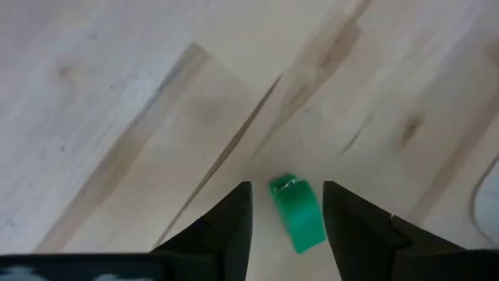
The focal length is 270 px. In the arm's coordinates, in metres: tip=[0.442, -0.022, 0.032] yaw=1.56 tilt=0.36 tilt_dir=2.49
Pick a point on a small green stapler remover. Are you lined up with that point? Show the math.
Small green stapler remover: at (296, 214)
Spot straight below the gripper: (272, 182)
Error right in the image ≈ 0.007 m
Error up in the image ≈ -0.013 m
Image right, in the arm's axes = (cos(yaw), sin(yaw)) = (cos(1.56), sin(1.56)) = (0.011, 1.000)
Image up, in the arm's axes = (-sin(yaw), cos(yaw)) = (-1.000, 0.011)
Move = error right × image right + error up × image up = 0.007 × (0.011, 1.000) + (-0.013) × (-1.000, 0.011) = (0.013, 0.007) m
New position = tip + move = (0.442, -0.022) + (0.013, 0.007) = (0.455, -0.015) m
Distance to move = √(0.013² + 0.007²) = 0.015 m
Lined up (within 0.02 m)? 0.015 < 0.02, so yes
